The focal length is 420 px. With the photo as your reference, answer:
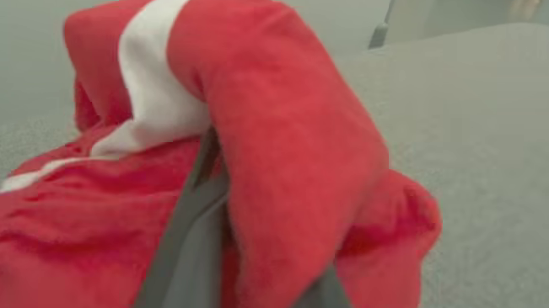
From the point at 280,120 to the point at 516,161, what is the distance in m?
0.344

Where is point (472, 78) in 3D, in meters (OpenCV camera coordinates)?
(0.220, -0.085, 0.480)

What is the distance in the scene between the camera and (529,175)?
34.9 cm

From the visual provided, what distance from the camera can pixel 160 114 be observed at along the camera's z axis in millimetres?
103

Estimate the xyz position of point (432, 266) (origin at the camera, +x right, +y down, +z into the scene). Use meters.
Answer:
(0.088, 0.063, 0.256)

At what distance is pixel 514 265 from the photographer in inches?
10.71

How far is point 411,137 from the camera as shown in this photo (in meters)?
0.359

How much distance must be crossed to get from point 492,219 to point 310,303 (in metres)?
0.274

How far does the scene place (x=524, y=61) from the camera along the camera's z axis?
21.89 inches

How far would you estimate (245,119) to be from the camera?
3.16 inches

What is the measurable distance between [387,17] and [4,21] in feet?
2.736

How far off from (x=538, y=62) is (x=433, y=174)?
0.354 metres

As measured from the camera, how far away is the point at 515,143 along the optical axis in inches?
15.14

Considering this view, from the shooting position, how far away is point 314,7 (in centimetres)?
83.0

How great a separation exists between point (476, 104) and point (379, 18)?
2.055ft

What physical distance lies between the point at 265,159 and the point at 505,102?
44.3 centimetres

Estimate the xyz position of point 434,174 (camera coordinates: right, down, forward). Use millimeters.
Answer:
(116, 14, 324)

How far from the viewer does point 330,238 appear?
71mm
